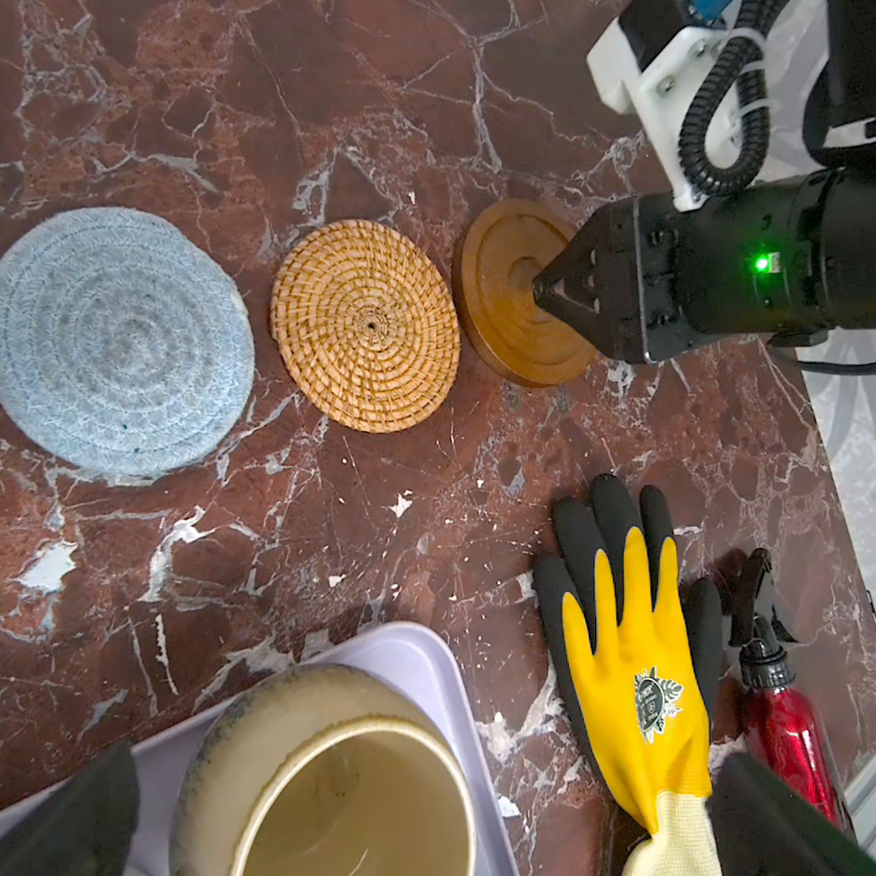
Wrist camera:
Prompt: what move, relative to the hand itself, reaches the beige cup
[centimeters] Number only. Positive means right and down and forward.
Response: (-4, 16, 10)

